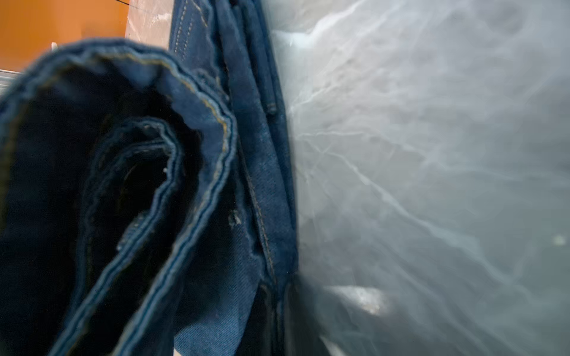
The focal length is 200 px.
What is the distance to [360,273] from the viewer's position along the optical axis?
0.072 metres

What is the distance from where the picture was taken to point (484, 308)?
0.049 meters

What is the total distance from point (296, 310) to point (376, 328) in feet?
0.092

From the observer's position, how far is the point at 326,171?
0.080 metres

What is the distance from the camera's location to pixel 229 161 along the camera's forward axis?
0.074 metres

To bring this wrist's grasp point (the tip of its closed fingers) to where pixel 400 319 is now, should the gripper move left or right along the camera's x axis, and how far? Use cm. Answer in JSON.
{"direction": "right", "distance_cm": 4.0}

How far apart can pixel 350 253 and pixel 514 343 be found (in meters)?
0.041

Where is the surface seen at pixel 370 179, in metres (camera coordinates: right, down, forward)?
(0.031, 0.002, 0.067)

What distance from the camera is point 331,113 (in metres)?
0.076

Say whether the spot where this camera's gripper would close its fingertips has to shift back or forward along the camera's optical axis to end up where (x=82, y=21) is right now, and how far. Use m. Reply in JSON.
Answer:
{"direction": "forward", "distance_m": 0.313}

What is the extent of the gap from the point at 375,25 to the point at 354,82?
0.016m

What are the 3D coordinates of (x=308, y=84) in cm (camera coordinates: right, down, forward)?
(1.3, -3.4, 8.3)

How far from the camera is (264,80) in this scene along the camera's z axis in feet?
0.291

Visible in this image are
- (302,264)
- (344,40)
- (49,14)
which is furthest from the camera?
(49,14)

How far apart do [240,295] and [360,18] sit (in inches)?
4.57

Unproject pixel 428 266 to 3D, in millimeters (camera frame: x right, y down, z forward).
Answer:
(43, 25, 57)

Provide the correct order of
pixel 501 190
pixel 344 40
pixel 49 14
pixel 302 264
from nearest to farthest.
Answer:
pixel 501 190
pixel 344 40
pixel 302 264
pixel 49 14

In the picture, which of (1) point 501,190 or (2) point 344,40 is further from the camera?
(2) point 344,40

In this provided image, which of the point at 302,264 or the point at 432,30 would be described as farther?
the point at 302,264

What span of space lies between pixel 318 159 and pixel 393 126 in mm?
30

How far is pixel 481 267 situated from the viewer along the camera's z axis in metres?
0.049

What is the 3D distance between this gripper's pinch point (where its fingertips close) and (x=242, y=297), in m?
0.016

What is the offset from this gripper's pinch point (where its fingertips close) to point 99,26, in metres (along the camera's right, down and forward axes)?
(-0.378, -0.340, 0.330)

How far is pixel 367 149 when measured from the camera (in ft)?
0.220

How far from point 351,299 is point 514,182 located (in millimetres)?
59

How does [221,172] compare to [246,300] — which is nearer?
[221,172]

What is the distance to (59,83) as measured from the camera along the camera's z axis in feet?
0.173
